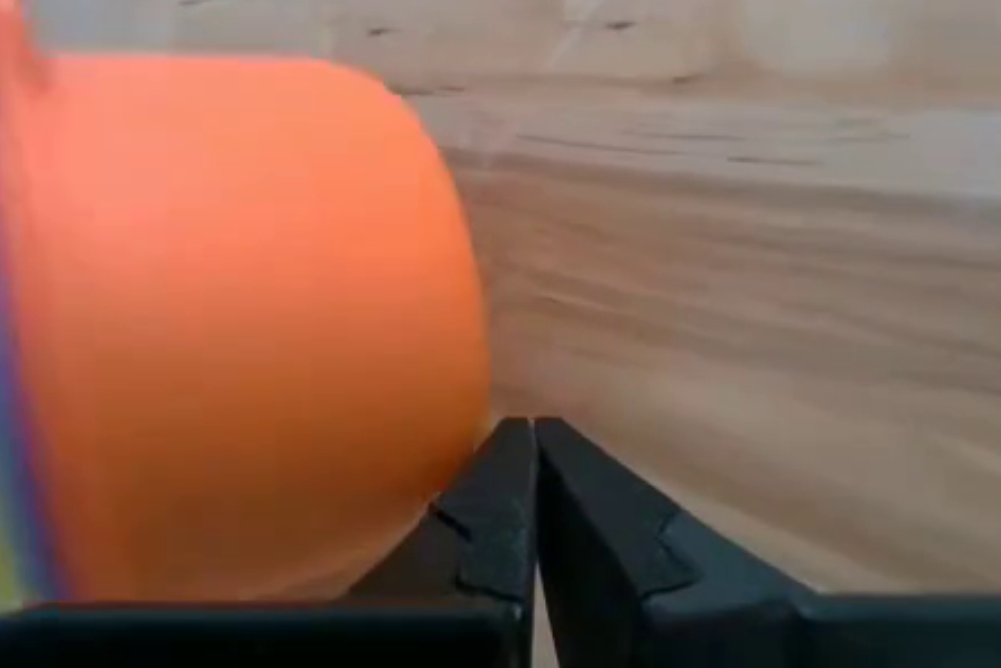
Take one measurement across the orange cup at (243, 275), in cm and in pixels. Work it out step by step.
Real span ≈ 6.0 cm
Opposite edges: (5, 310), (467, 243)
Span in the image = √((467 − 5)² + (310 − 243)²) = 467 px
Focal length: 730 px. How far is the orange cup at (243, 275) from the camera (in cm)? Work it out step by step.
Depth = focal length × real span / span in the image = 730 × 6.0 / 467 = 9.4 cm
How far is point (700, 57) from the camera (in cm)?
11.9
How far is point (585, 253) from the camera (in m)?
0.128
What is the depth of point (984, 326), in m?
0.096
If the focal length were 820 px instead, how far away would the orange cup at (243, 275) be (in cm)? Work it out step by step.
Depth = focal length × real span / span in the image = 820 × 6.0 / 467 = 10.5 cm
